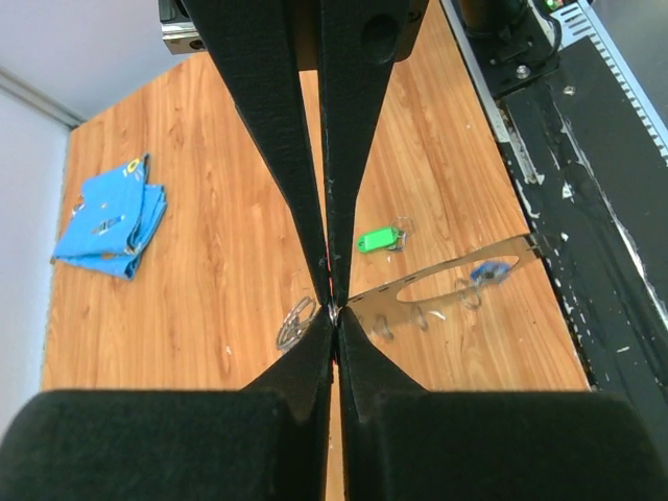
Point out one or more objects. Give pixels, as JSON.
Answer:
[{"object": "keyring", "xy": [377, 240]}]

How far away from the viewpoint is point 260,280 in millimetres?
541

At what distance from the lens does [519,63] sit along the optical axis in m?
0.47

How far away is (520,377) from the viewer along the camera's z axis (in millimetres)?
378

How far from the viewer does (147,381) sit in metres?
0.57

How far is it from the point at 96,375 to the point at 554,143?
637mm

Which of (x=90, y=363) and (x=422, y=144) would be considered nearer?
(x=422, y=144)

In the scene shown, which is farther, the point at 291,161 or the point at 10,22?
the point at 10,22

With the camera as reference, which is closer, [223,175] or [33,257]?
[223,175]

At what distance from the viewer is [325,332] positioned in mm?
118

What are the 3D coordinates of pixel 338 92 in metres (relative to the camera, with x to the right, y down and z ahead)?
(0.001, -0.034, 0.097)

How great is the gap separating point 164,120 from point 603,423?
0.80 m

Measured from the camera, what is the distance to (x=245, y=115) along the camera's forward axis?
9.8cm

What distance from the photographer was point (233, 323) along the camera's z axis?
54.0 centimetres

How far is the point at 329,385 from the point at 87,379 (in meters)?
0.66

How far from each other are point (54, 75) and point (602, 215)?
0.91 metres

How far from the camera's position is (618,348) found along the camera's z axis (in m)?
0.35

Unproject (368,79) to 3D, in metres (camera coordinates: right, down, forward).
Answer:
(0.007, -0.036, 0.096)
